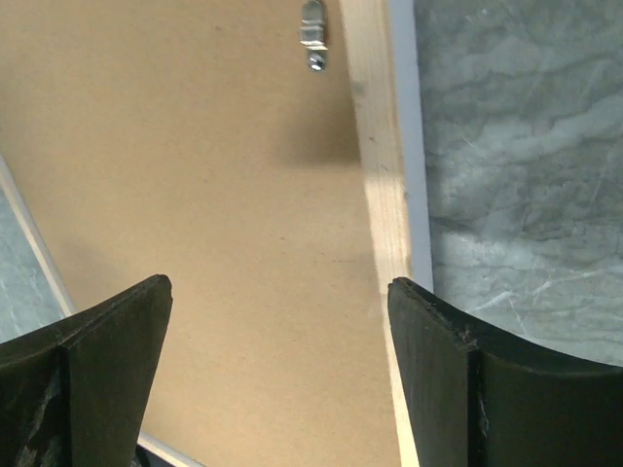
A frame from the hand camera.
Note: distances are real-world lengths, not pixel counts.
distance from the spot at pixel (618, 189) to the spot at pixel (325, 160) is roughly 99 mm
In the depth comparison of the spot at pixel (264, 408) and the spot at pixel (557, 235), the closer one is the spot at pixel (557, 235).
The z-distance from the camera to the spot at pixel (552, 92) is 128 mm.
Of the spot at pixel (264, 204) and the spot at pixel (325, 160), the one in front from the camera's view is the spot at pixel (325, 160).
